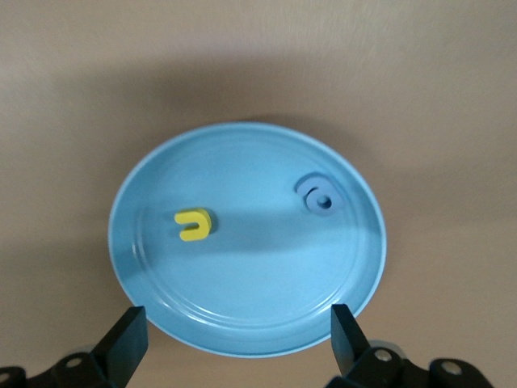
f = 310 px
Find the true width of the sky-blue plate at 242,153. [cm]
19 cm
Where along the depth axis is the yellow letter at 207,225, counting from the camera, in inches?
9 in
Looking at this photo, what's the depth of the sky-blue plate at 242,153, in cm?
21 cm
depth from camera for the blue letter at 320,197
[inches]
9 in
